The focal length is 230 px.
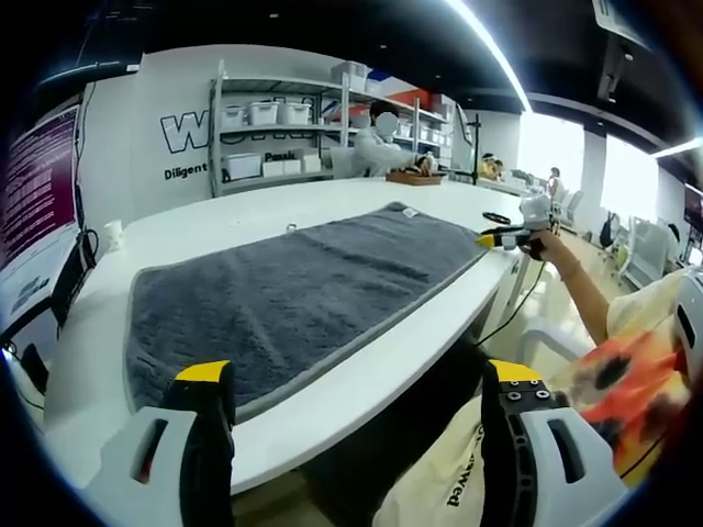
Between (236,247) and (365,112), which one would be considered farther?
(365,112)

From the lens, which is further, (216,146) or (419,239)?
(216,146)

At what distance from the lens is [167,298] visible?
24.4 cm

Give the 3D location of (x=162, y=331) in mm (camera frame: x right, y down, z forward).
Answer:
(-225, 78, 192)

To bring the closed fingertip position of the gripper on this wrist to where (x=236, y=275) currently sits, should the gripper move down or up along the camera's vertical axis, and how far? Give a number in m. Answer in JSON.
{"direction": "up", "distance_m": 0.033}

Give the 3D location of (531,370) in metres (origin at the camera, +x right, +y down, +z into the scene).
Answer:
(0.086, 0.053, 0.081)

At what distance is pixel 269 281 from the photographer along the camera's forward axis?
30.6cm

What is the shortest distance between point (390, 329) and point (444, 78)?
5.222m

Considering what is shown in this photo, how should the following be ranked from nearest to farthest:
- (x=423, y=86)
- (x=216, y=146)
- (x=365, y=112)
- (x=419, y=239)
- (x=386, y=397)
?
(x=386, y=397)
(x=419, y=239)
(x=216, y=146)
(x=365, y=112)
(x=423, y=86)

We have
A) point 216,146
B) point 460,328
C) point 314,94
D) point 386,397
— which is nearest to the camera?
point 386,397

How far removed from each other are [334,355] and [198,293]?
210mm

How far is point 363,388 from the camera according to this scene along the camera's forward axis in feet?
0.577

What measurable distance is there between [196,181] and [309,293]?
2.639m

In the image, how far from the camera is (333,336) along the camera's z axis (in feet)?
0.725

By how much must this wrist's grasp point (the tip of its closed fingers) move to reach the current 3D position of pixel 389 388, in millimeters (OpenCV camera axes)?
(31, 55, 51)

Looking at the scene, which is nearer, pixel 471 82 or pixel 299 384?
pixel 299 384

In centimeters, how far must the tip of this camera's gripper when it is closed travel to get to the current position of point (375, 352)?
9.8

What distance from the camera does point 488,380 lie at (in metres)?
0.089

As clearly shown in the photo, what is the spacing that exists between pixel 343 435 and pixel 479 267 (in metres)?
0.357

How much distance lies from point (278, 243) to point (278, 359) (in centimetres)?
28.7

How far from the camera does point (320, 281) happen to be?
1.030 ft

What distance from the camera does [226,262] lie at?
0.347 m

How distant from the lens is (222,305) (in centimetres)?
24.9

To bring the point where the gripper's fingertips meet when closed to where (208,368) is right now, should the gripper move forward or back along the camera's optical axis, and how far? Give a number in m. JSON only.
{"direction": "back", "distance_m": 0.036}

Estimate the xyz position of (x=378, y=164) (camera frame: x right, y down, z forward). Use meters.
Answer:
(0.158, -0.704, 1.547)

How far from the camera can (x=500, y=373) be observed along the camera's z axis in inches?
3.33

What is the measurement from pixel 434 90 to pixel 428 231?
538.2 centimetres
